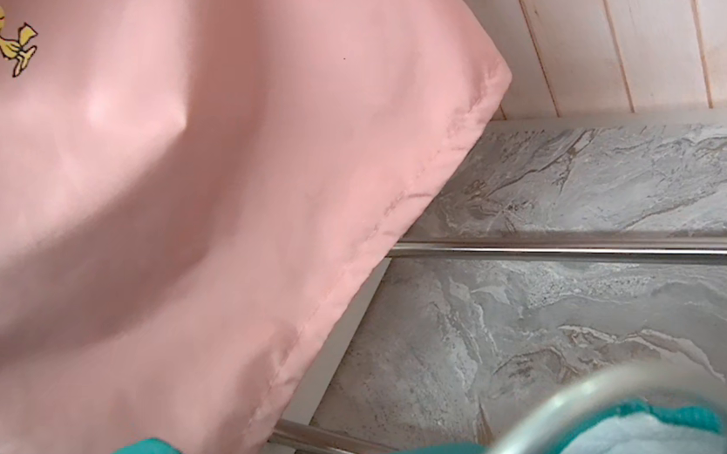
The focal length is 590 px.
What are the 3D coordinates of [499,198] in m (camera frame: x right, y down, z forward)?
(0.122, -0.024, 0.504)

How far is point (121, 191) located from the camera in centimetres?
29.3

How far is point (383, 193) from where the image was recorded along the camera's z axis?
361mm

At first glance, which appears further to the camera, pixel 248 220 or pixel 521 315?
pixel 521 315

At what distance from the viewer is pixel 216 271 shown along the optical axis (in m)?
0.351

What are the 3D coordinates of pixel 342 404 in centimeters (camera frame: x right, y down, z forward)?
(-1.3, 12.6, 45.7)

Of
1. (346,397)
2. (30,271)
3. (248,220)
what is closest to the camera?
(30,271)

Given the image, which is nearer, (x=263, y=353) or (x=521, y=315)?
(x=263, y=353)

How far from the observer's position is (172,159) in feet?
0.981

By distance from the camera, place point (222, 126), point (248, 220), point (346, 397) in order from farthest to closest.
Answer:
point (346, 397) → point (248, 220) → point (222, 126)

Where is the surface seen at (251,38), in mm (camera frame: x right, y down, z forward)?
(-53, -89, 309)

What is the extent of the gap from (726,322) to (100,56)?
1.184ft

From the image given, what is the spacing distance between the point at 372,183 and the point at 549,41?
0.248 meters

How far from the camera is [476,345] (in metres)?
0.418

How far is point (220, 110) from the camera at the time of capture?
0.309m

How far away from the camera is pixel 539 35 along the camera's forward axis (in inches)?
19.70

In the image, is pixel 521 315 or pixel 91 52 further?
pixel 521 315

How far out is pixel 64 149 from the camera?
0.292 metres

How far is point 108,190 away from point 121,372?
0.321 feet

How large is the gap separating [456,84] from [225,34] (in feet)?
0.412

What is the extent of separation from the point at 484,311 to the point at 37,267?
0.905 feet

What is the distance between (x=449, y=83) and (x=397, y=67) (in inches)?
1.24

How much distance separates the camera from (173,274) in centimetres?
33.9
